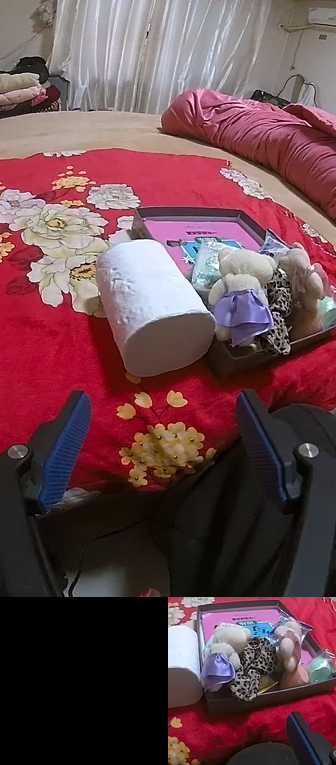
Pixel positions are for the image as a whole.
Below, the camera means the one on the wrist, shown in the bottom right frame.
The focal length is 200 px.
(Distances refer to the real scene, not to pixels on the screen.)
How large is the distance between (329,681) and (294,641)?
3.76 inches

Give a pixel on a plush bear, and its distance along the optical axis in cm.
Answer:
(221, 655), 26.5 cm

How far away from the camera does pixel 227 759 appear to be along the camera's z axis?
0.943 ft

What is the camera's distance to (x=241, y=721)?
0.285 m

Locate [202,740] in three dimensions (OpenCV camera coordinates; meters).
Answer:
(-0.070, 0.088, 0.275)

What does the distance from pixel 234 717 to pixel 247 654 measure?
99mm

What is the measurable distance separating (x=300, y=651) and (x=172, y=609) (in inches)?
16.70

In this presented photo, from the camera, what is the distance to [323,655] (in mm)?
343

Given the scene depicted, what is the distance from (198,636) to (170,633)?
76mm

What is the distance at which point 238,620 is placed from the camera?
47.3 cm

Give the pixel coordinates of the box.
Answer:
(274, 694)

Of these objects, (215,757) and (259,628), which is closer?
(215,757)

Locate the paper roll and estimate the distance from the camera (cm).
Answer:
(172, 669), 25.6 cm

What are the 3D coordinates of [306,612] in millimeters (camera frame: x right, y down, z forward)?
(156, -187, 517)

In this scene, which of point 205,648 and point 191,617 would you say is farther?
point 191,617

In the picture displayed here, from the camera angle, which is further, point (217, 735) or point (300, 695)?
point (300, 695)

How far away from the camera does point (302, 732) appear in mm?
101

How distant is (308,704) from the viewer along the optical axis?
30.7cm

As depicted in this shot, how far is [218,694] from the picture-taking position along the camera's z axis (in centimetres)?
29.0

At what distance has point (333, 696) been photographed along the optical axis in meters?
0.323
